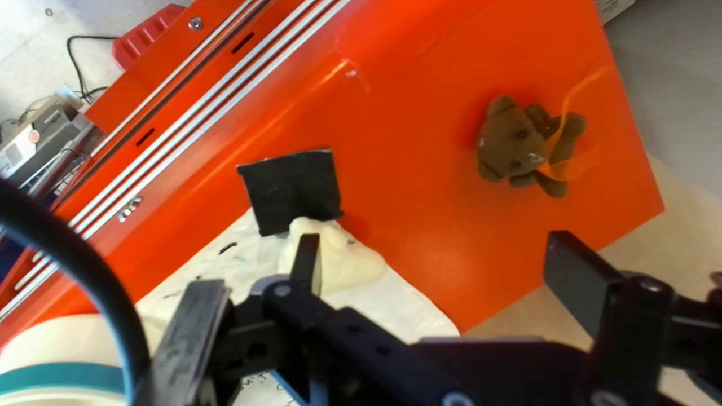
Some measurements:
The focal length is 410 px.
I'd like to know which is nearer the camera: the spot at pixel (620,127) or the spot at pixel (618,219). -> The spot at pixel (620,127).
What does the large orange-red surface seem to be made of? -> Painted metal
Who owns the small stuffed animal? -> I can't tell from the photo who owns it.
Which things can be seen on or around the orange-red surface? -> A small brown teddy bear, a black square patch, metal rails, a black cable, and a black gripper
